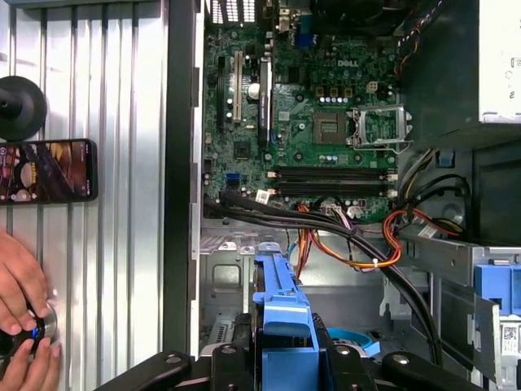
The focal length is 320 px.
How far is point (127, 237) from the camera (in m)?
0.415
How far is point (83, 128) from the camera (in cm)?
41.6
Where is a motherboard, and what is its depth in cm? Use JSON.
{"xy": [285, 95], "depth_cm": 40.6}
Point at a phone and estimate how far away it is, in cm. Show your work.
Location: (50, 171)
Edge pixels: (47, 140), (49, 203)
Size in the image = √((49 - 47)² + (203 - 140)²) = 63 px
True size ≈ 7.9 cm
Depth = focal length · true size / size in the image = 320 · 7.9 / 63 = 40.1 cm
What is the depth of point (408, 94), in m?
0.392
